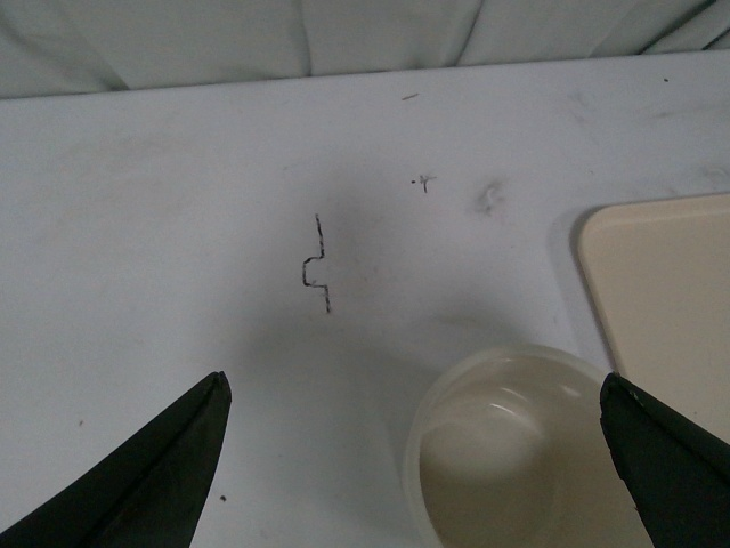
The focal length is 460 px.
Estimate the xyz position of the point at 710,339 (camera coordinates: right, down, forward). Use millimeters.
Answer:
(210, 36, 274)

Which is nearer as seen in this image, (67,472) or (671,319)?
(67,472)

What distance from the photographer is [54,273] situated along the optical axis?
287mm

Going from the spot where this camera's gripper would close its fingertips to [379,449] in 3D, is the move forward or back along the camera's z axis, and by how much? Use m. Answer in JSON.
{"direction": "forward", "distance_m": 0.144}

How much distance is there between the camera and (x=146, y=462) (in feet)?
0.233

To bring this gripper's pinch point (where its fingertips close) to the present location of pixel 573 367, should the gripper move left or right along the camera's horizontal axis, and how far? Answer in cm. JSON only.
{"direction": "right", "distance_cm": 7.4}

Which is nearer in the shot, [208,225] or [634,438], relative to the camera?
[634,438]

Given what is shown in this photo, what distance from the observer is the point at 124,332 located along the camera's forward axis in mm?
271

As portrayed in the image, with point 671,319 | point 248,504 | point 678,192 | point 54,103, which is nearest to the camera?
point 248,504

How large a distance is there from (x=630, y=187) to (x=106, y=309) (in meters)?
0.360

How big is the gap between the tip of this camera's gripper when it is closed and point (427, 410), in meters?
0.080

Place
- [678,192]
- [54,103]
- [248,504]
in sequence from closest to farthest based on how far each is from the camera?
[248,504] < [678,192] < [54,103]

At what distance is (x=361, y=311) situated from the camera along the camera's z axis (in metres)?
0.279

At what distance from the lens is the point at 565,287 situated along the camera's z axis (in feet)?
0.947

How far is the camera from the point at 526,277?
291mm

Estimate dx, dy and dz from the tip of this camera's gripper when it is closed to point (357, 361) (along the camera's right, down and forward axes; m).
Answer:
(-0.013, 0.026, 0.164)

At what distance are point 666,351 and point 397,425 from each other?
0.169m

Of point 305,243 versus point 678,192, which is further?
point 678,192

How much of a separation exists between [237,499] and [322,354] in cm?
8.8

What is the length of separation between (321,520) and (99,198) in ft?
0.830

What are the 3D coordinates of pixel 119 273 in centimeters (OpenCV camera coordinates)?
(-15.6, -0.5, 28.7)

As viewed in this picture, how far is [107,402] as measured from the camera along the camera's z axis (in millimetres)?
254

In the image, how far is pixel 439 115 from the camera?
345mm

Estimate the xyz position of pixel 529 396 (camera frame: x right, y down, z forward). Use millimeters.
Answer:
(86, 61, 237)

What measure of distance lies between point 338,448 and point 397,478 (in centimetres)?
3.5

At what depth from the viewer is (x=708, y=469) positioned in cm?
7.2

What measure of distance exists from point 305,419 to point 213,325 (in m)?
0.079
